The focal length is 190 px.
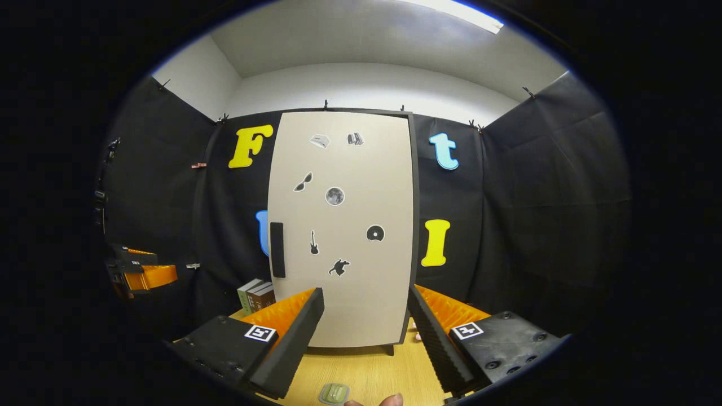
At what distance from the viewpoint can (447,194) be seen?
100.4 cm

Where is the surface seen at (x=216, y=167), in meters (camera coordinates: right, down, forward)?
(-0.748, -0.235, 0.686)

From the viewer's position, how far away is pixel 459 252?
0.994 meters

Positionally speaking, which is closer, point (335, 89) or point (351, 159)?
point (351, 159)

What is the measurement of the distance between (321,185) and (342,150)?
0.107 m

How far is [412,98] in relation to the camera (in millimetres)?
1058

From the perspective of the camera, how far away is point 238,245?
0.708 metres

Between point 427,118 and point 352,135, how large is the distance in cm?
91.5

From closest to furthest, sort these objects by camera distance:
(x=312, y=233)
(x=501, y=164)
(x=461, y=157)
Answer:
(x=312, y=233) < (x=501, y=164) < (x=461, y=157)

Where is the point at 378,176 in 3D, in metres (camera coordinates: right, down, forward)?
(0.038, -0.083, 0.422)

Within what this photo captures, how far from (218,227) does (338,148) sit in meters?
0.761

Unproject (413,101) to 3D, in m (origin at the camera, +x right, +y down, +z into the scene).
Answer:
(0.372, -0.864, 1.058)

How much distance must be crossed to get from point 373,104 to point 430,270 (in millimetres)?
1251

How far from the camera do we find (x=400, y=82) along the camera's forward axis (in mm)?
1053

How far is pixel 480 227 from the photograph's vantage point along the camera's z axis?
1009 millimetres

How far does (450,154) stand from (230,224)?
1323 millimetres

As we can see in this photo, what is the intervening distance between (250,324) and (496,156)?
4.258 feet

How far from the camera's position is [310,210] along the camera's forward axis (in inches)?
14.91

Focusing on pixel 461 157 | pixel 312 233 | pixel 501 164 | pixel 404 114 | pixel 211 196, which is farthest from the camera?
pixel 461 157

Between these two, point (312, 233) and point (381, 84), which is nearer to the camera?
point (312, 233)

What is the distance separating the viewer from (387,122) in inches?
17.21

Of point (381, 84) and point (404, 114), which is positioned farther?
point (381, 84)

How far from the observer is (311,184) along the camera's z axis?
38.3 cm
